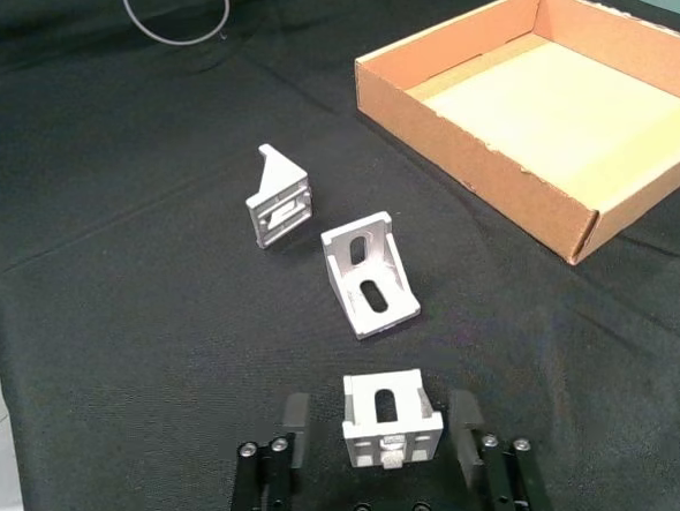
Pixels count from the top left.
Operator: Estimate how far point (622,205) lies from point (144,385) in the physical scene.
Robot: 25.4 cm.
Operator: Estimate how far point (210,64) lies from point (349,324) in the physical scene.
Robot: 30.3 cm.
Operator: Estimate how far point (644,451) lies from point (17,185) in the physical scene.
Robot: 40.4 cm.
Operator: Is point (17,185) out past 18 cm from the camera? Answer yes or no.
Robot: Yes.
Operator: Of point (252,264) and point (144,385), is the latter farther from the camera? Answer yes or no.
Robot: No.
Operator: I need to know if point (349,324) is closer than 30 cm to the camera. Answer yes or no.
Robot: Yes.
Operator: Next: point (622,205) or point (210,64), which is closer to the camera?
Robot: Point (622,205).
